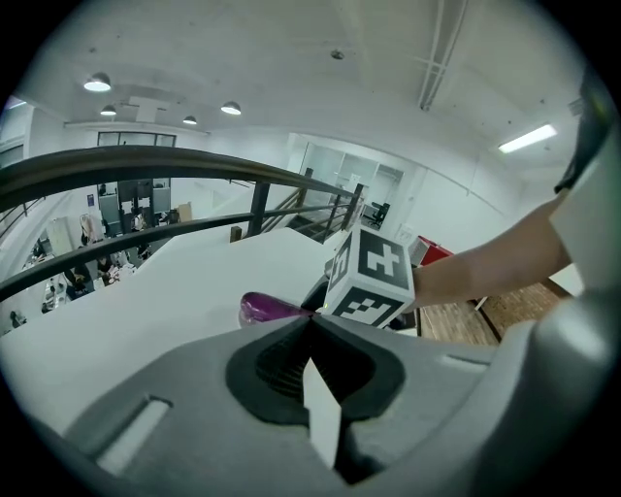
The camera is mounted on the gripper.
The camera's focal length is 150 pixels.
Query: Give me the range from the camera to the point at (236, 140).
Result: approximately 433 cm
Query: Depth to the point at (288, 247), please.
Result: approximately 55 cm
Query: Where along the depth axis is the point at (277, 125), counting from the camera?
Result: approximately 345 cm
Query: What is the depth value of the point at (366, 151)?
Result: approximately 386 cm
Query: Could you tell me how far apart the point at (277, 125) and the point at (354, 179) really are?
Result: approximately 299 cm
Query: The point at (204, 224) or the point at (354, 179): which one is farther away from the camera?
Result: the point at (354, 179)
